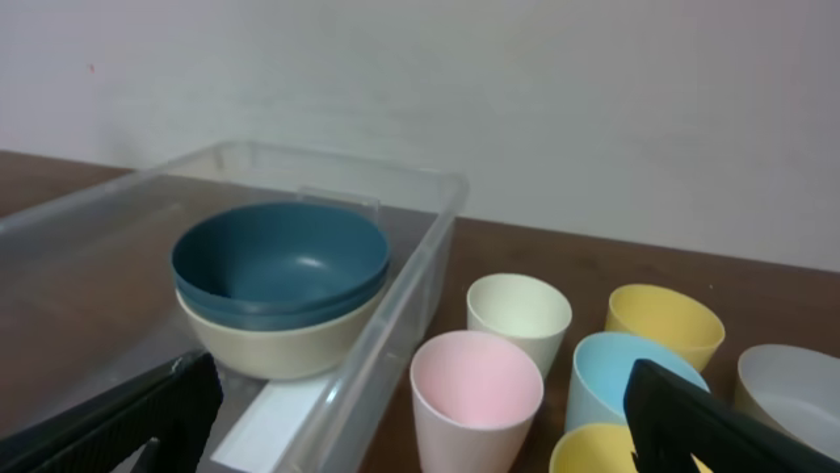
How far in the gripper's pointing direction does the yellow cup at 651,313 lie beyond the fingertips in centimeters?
21.8 centimetres
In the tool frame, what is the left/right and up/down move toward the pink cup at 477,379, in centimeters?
4.0 centimetres right, 13.8 centimetres down
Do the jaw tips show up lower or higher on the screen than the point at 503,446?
higher
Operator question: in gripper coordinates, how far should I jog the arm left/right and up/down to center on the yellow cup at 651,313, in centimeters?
19.1 centimetres right, 13.1 centimetres down
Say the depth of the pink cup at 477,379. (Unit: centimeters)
28.9 centimetres
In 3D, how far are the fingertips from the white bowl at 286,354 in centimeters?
22.9 centimetres
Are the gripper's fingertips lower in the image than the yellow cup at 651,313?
yes
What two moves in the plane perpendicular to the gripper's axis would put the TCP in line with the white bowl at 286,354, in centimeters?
9.2 centimetres left, 12.9 centimetres down
